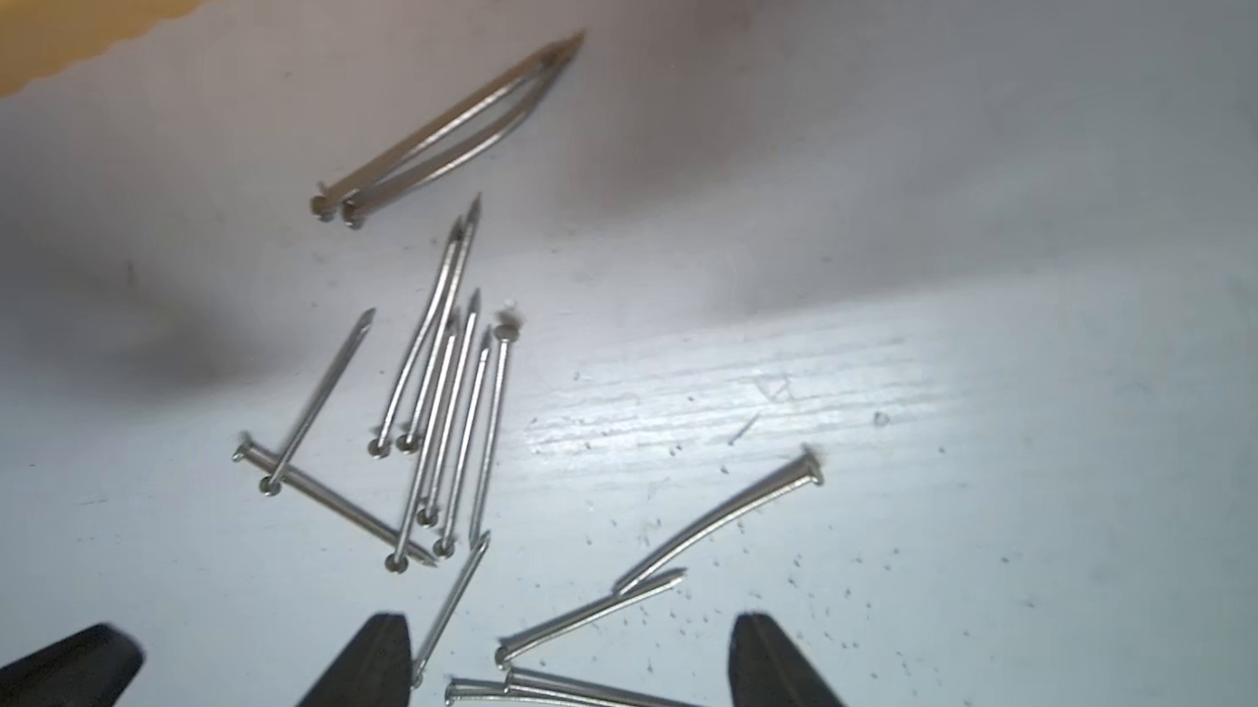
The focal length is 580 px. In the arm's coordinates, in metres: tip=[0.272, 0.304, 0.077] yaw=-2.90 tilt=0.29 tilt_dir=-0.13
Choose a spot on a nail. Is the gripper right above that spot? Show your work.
Nail: at (802, 472)
Going straight down, the gripper lands at: (635, 429)
Gap right in the image ≈ 0.043 m
Gap up in the image ≈ -0.005 m
Image right, in the arm's axes = (cos(yaw), sin(yaw)) = (cos(-2.90), sin(-2.90)) = (-0.971, -0.239)
Image up, in the arm's axes = (-sin(yaw), cos(yaw)) = (0.239, -0.971)
Move = gap right × image right + gap up × image up = 0.043 × (-0.971, -0.239) + (-0.005) × (0.239, -0.971) = (-0.043, -0.005) m
New position = tip + move = (0.272, 0.304) + (-0.043, -0.005) = (0.229, 0.299) m
Distance to move = √((-0.043)² + (-0.005)²) = 0.043 m
Lined up (within 0.02 m)? 0.043 ≥ 0.02, so no
